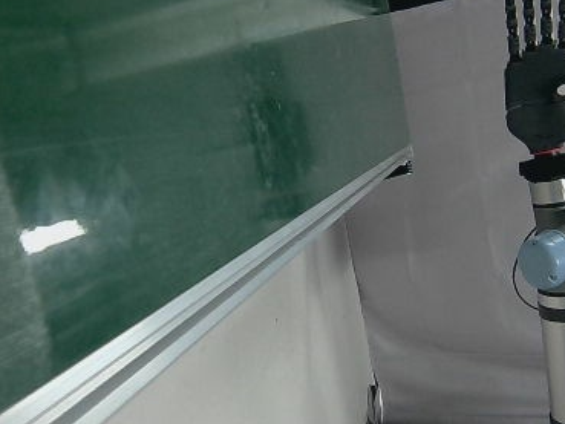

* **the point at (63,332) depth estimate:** 178 mm
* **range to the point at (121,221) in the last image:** 213 mm
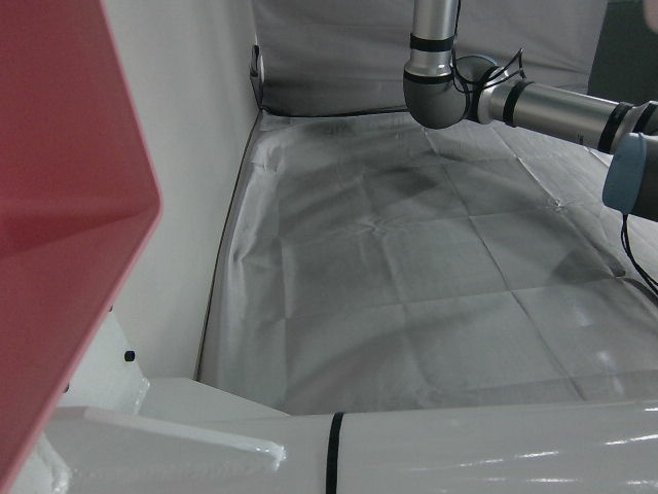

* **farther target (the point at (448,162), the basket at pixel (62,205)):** the point at (448,162)
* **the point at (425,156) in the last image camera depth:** 1079 mm
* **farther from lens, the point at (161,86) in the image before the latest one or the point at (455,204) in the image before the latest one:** the point at (455,204) in the image before the latest one
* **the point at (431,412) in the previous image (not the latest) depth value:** 1481 mm
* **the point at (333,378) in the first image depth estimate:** 1227 mm
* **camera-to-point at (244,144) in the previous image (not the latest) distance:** 337 mm
